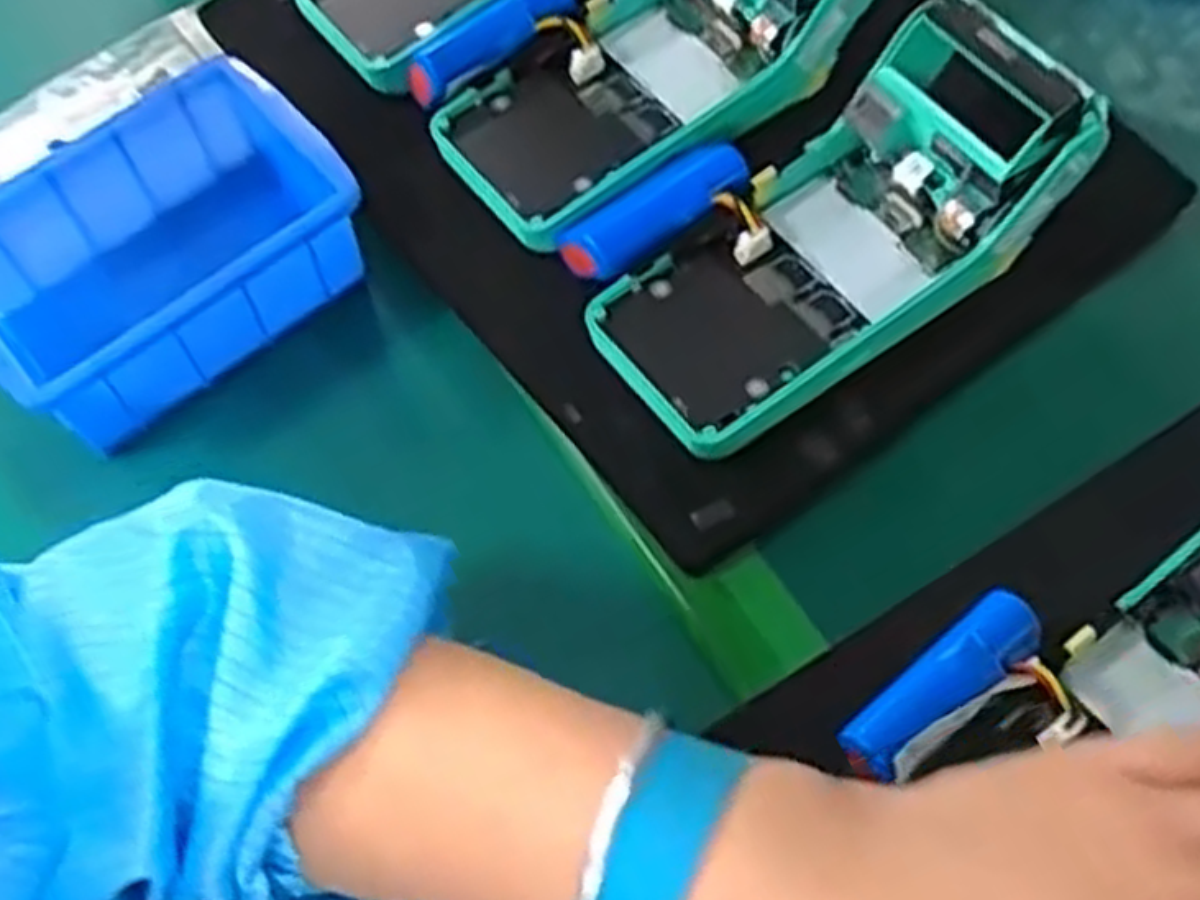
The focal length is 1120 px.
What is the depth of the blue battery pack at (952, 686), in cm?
32.7
